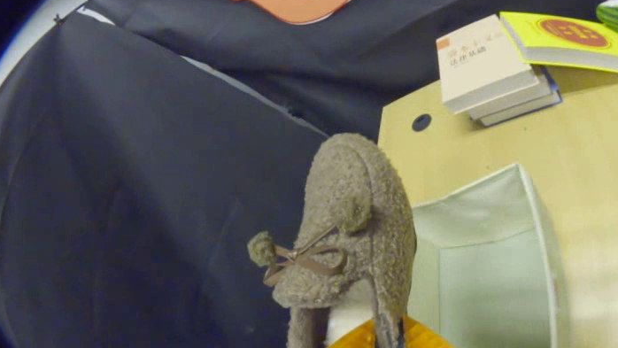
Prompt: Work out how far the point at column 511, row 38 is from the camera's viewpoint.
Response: Estimated at 38.7 cm.

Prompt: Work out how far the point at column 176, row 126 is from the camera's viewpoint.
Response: Estimated at 82.7 cm.

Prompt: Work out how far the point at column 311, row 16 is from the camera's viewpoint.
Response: Estimated at 67.0 cm.

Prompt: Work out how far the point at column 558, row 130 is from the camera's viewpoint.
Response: Estimated at 34.5 cm.

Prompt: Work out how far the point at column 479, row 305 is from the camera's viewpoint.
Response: Estimated at 32.5 cm.

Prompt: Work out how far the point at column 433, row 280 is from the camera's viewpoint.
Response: Estimated at 39.6 cm.

